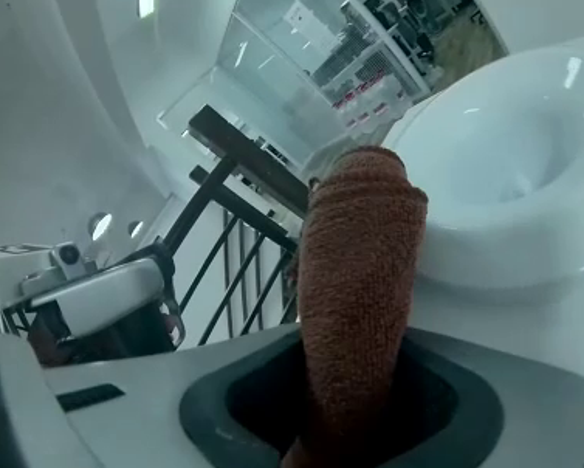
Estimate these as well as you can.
Question: Less than 20 ft between the lens and the surface at (x=284, y=13)?
Answer: Yes.

Question: Please determine how far apart the brown cloth at (x=355, y=292) and the surface at (x=284, y=13) are. Use feet. Round it. Use a full sentence.
Answer: The direct distance between the brown cloth at (x=355, y=292) and the surface at (x=284, y=13) works out to 11 ft.

Question: What's the distance from my viewpoint to the surface at (x=319, y=31)? Use feet. Round it. Use a full sentence.
Answer: Measured from the camera, the surface at (x=319, y=31) is 7 ft away.

Question: Which one is less deep in the scene, the surface at (x=511, y=31) or the brown cloth at (x=355, y=292)? Use a full sentence.
Answer: Weighing the surface at (x=511, y=31) against the brown cloth at (x=355, y=292) for camera distance, the nearer is the brown cloth at (x=355, y=292).

Question: The surface at (x=384, y=10) nearer to the lens than the surface at (x=374, y=386)?
Answer: No.

Question: Does the surface at (x=355, y=375) appear closer to the camera than the surface at (x=411, y=48) in this picture?
Answer: Yes.

